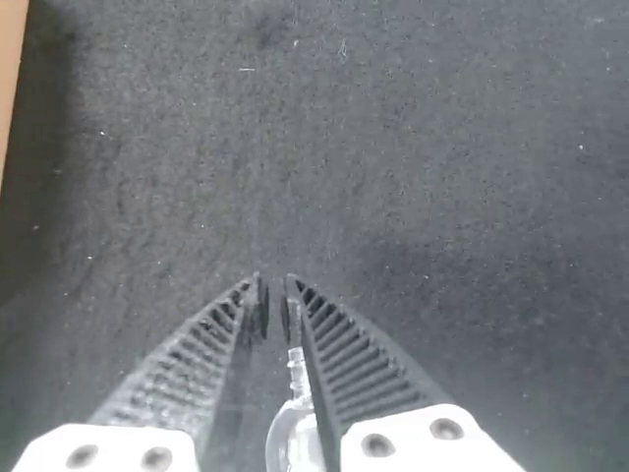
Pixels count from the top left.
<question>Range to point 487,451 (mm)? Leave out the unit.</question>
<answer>73</answer>
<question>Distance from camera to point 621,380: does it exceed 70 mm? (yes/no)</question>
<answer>yes</answer>
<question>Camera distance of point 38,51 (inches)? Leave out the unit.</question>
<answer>8.2</answer>
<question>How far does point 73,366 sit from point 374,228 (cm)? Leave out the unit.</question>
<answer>13.3</answer>
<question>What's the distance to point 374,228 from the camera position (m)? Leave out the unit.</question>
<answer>0.179</answer>
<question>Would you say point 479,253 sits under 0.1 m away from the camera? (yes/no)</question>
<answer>no</answer>
